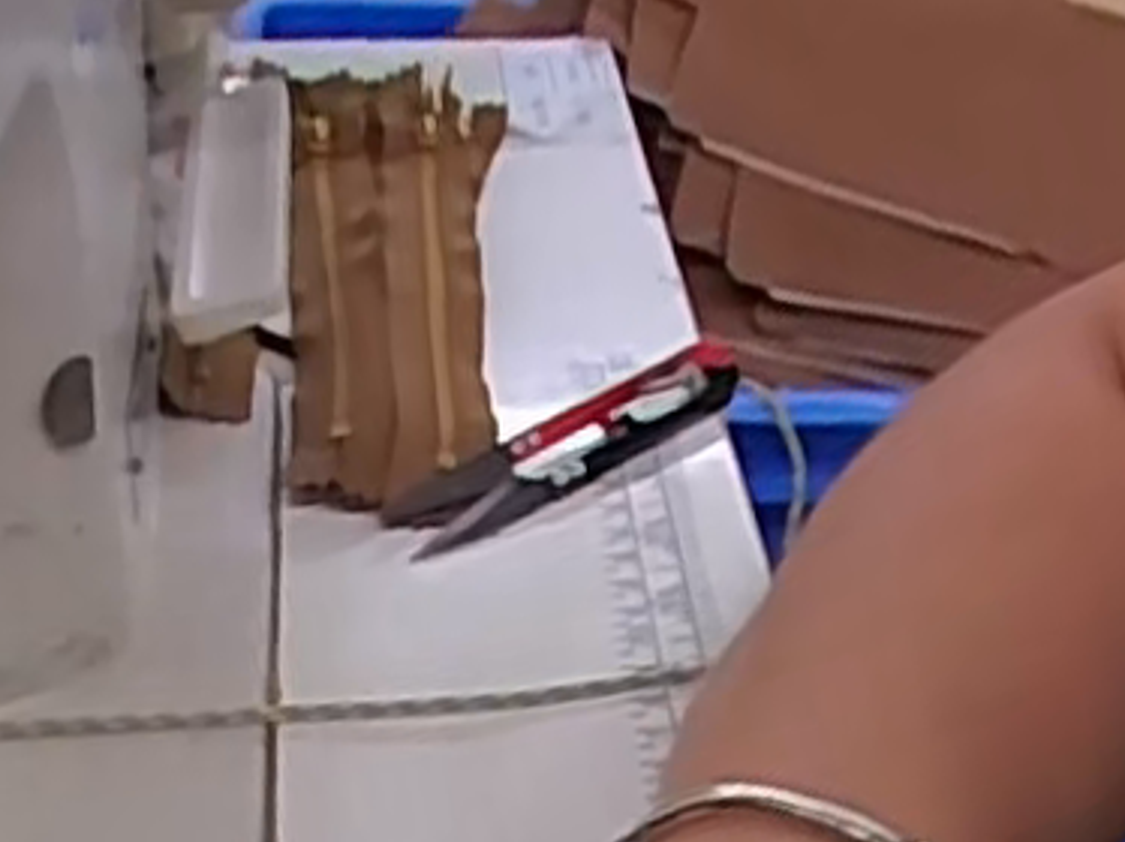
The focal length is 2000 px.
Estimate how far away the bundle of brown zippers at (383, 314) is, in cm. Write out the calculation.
Opposite edges: (395, 71), (398, 496)
Actual size ≈ 11.9 cm
Size in pixels = √((398 − 395)² + (496 − 71)²) = 425 px
Distance = focal length × actual size ÷ size in pixels = 2000 × 11.9 ÷ 425 = 56.0 cm
